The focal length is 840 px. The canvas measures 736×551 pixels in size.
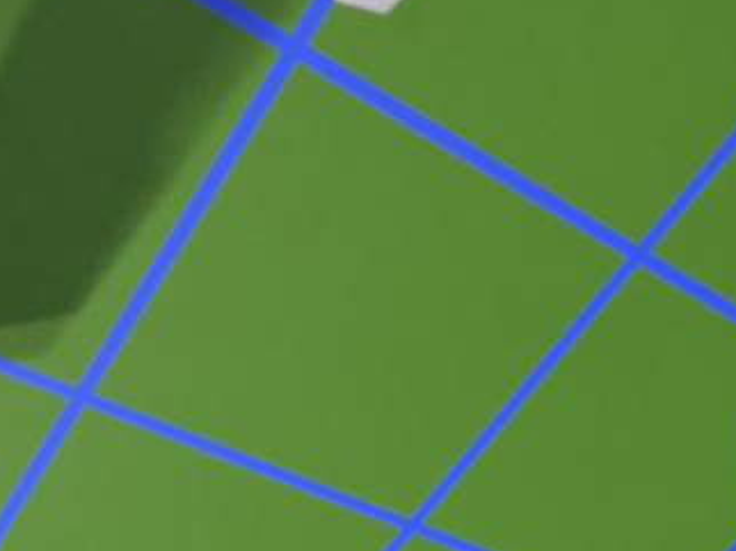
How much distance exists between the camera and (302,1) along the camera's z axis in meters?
0.090

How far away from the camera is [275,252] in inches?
4.12

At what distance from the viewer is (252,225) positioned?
102 millimetres

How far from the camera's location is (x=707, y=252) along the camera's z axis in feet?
0.375

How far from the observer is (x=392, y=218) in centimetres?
10.5

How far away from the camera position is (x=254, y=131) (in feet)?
0.316

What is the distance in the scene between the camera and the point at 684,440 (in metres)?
0.131

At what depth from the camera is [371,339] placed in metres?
0.113

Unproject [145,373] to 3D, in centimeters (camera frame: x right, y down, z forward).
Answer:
(-2.9, 1.3, 11.0)

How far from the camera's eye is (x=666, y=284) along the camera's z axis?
0.380ft

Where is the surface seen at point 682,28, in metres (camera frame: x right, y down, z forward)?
(0.037, -0.029, 0.098)
